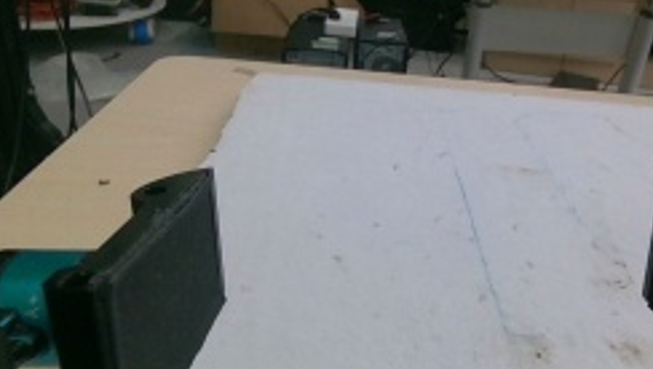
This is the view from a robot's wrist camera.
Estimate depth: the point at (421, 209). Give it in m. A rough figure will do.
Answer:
Maybe 0.27 m.
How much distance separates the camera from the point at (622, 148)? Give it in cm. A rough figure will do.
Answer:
I'd say 35 cm.
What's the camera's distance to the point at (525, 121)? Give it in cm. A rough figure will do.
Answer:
Its depth is about 38 cm.
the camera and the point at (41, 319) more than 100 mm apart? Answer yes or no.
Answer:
No
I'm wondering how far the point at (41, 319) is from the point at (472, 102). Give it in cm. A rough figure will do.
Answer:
Close to 37 cm.
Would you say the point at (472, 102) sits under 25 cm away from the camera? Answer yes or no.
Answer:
No
